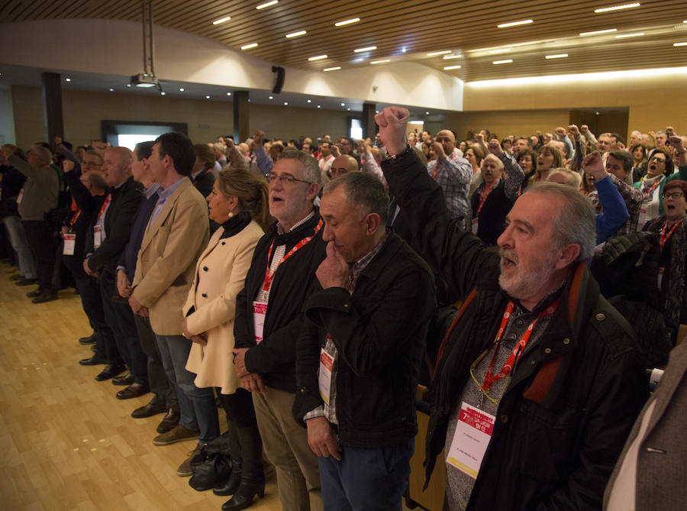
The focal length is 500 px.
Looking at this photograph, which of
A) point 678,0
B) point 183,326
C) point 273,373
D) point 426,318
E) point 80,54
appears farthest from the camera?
point 80,54

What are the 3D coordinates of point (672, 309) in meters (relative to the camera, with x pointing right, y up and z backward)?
(2.06, -0.34, -3.13)

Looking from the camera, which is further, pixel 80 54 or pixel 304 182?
pixel 80 54

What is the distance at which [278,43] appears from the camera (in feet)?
39.2

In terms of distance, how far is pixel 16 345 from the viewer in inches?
180

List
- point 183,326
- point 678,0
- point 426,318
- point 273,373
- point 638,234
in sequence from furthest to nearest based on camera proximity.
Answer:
point 678,0 > point 638,234 > point 183,326 > point 273,373 > point 426,318

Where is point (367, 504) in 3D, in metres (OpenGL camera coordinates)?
(0.07, -0.75, -1.51)

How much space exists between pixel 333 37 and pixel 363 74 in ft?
19.0

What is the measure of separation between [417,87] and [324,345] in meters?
18.2

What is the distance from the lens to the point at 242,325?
7.07ft

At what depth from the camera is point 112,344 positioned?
13.4 feet

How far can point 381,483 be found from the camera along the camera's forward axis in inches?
59.9

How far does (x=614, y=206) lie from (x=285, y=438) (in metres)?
2.41

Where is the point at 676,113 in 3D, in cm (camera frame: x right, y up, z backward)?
(1054, 449, -1584)

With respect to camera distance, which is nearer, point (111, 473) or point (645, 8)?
point (111, 473)

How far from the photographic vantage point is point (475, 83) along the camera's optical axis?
2023 centimetres

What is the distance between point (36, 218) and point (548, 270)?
6136 millimetres

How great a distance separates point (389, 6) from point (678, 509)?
9373 millimetres

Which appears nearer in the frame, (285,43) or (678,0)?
(678,0)

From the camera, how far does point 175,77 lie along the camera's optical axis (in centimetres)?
1223

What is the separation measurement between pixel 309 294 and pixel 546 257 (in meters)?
0.95

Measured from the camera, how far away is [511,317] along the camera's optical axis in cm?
133

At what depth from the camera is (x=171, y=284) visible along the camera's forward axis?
2.83 metres
